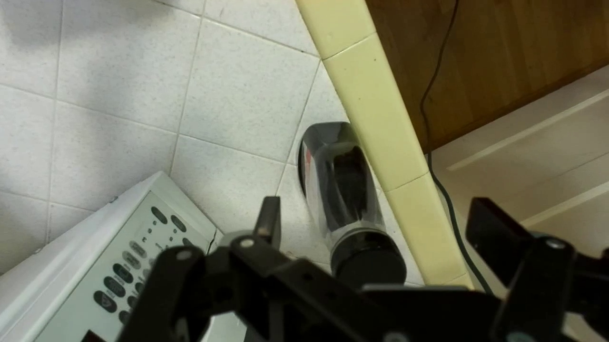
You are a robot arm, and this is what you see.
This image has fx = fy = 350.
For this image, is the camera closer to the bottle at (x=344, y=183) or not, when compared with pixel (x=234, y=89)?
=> Yep
